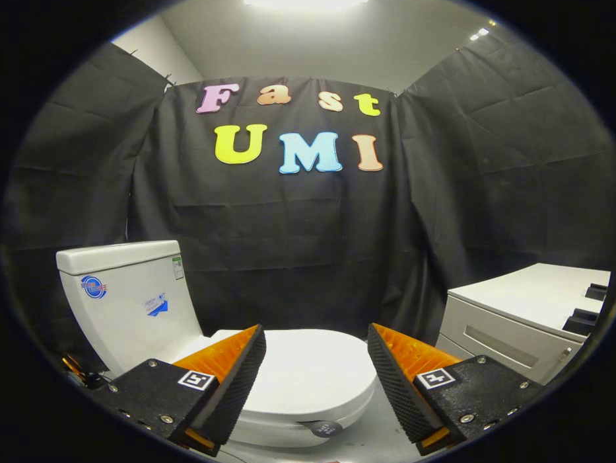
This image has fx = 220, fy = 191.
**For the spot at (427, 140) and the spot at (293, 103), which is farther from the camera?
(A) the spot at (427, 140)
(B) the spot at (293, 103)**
(B)

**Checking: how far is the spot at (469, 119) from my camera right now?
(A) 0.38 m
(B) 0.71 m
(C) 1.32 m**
(B)

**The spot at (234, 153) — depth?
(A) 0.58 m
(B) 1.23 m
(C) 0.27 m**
(B)

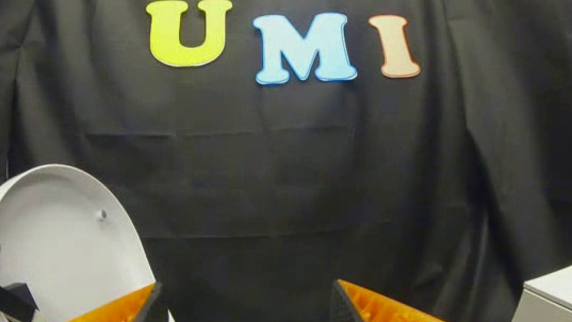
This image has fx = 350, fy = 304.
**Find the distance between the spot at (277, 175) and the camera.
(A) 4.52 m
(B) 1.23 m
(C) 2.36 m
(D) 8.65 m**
(B)

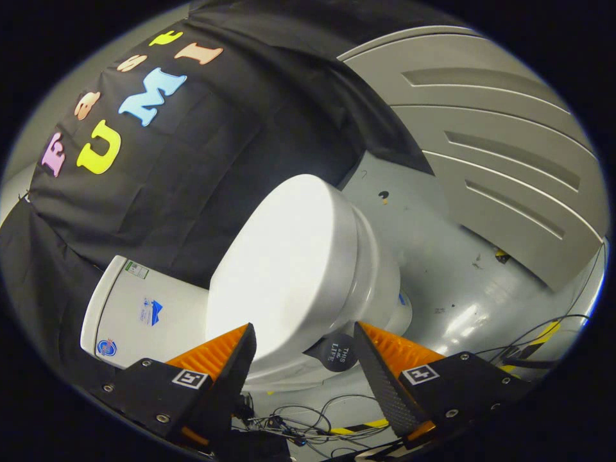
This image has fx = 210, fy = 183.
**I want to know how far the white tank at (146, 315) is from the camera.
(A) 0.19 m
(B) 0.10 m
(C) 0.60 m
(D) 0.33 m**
(D)

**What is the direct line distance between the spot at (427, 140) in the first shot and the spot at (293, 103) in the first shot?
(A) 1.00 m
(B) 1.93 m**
(A)

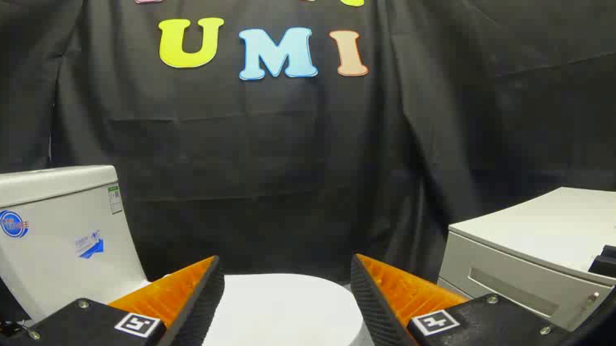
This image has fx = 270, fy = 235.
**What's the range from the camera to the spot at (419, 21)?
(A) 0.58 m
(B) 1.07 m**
(B)

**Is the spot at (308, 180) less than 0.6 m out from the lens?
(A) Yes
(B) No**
(B)

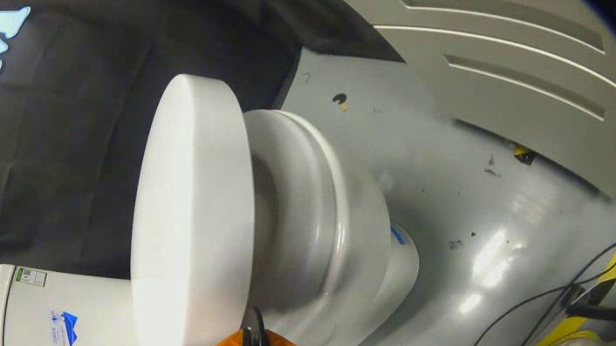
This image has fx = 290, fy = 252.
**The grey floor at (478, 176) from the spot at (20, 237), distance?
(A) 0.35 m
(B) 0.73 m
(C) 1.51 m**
(C)

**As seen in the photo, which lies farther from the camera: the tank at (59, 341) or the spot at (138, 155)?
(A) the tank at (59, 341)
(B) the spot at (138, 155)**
(B)

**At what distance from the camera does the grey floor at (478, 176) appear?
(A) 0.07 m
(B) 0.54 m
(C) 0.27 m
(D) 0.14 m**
(B)

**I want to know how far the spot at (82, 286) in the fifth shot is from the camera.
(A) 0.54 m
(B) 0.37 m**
(B)

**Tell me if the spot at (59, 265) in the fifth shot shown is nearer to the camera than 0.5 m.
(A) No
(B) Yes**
(A)

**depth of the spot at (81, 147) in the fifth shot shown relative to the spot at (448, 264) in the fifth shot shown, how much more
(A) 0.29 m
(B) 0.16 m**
(A)

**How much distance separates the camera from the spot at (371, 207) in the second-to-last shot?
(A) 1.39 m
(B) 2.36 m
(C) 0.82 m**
(A)

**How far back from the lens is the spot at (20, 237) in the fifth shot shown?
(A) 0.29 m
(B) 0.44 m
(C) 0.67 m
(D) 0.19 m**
(C)

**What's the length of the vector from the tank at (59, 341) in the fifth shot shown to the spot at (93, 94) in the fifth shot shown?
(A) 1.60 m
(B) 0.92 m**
(B)

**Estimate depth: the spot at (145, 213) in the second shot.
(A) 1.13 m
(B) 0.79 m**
(A)

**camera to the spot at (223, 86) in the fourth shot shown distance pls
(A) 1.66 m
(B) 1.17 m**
(B)

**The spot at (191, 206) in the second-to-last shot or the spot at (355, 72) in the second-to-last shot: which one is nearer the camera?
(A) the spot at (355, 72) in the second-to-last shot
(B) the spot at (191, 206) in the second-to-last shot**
(B)

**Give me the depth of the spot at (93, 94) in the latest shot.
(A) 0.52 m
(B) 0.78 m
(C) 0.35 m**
(B)

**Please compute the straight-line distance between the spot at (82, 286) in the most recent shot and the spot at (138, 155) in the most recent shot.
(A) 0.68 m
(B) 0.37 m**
(A)

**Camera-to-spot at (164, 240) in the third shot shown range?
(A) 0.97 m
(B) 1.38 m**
(A)

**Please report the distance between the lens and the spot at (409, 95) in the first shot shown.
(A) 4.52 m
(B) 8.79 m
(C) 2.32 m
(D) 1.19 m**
(D)

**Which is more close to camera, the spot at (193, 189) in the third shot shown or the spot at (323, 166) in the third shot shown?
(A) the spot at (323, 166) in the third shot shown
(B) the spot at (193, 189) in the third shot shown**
(B)

